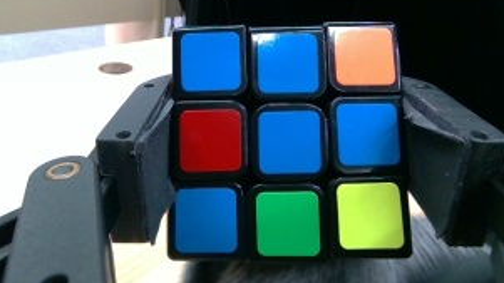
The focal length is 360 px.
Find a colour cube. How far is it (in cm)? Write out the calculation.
Position in the image: (288, 171)
Edges: (284, 26), (289, 257)
Apparent size = √((289 − 284)² + (257 − 26)²) = 231 px
Physical size ≈ 6.1 cm
Depth = focal length × physical size ÷ apparent size = 360 × 6.1 ÷ 231 = 9.5 cm
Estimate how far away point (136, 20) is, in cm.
184.4
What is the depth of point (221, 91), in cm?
9.8
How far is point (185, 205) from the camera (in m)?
0.095
